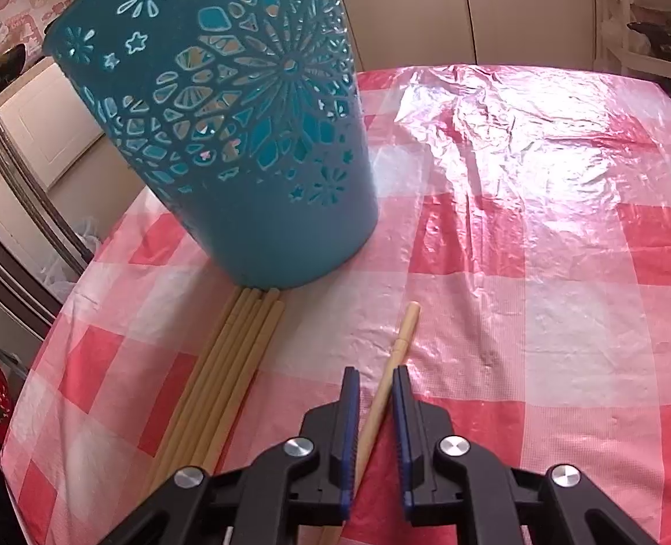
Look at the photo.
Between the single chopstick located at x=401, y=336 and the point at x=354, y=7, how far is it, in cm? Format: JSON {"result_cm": 112.1}
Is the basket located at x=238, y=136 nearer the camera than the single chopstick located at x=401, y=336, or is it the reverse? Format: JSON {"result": "basket"}
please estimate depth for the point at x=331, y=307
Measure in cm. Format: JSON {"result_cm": 16.2}
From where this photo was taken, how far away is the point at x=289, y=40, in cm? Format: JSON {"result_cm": 9.7}
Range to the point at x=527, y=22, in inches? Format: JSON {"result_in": 27.8}
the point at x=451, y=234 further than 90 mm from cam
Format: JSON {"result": true}
